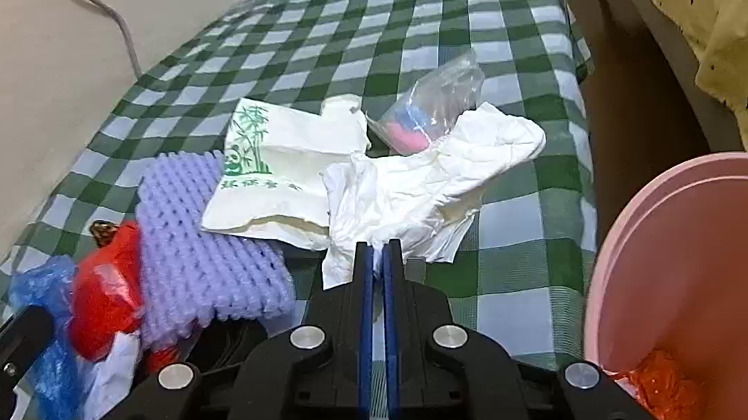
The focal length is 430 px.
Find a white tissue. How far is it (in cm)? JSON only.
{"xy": [420, 200], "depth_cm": 13.7}
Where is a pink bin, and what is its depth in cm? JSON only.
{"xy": [684, 274], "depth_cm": 25.1}
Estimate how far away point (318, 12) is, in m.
0.504
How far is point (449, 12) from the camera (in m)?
0.403
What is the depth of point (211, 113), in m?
0.374
